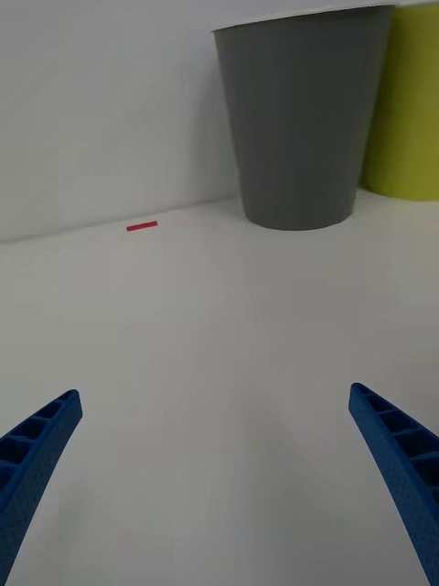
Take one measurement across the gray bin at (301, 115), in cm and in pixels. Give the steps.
True span ≈ 22.8 cm
Edge pixels: (303, 10), (320, 228)
Span in the image = sqrt((320 - 303)^2 + (228 - 10)^2) = 219 px
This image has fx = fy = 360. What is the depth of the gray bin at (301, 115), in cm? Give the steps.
Distance = focal length * true span / span in the image = 360 * 22.8 / 219 = 37.5 cm
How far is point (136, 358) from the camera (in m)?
0.295
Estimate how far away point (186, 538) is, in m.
0.179
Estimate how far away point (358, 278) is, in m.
0.357
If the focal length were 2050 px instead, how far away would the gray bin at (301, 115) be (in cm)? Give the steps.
Distance = focal length * true span / span in the image = 2050 * 22.8 / 219 = 213.4 cm
